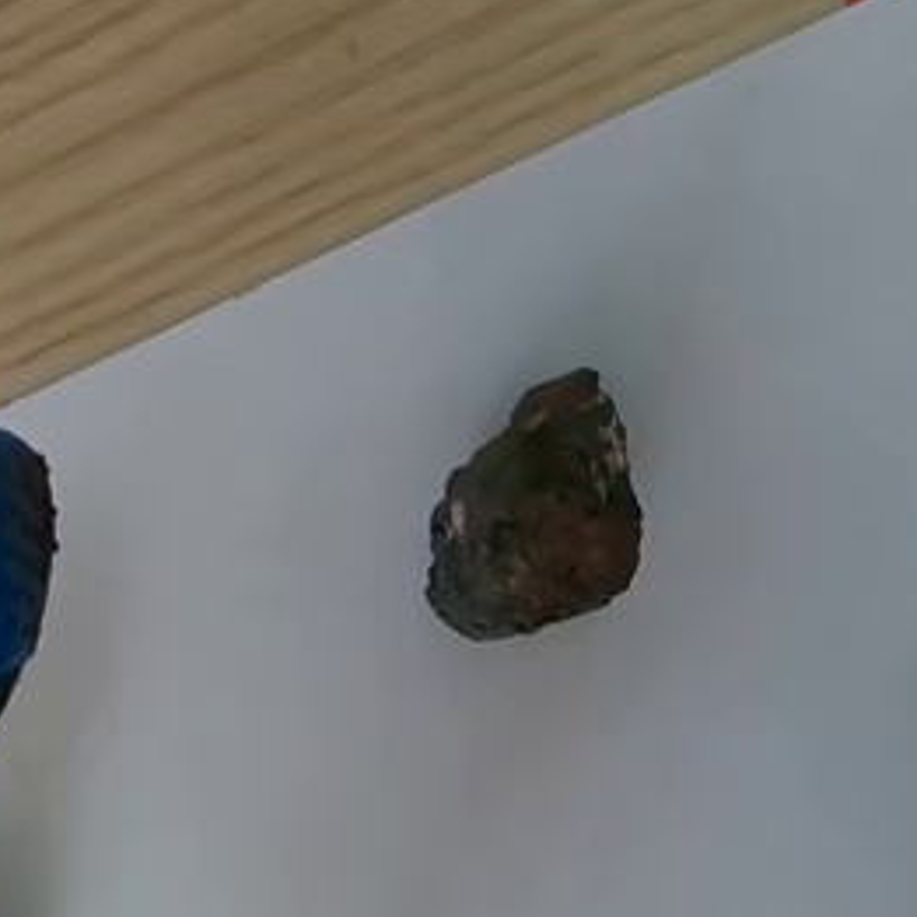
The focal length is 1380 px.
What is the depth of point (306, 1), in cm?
13.4
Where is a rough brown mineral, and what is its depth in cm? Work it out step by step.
Location: (540, 523)
Edge pixels: (499, 435), (560, 617)
Size in the image = sqrt((560 - 499)^2 + (617 - 435)^2) = 192 px
True size ≈ 1.9 cm
Distance = focal length * true size / size in the image = 1380 * 1.9 / 192 = 13.7 cm
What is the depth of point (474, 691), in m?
0.155
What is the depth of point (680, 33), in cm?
13.6
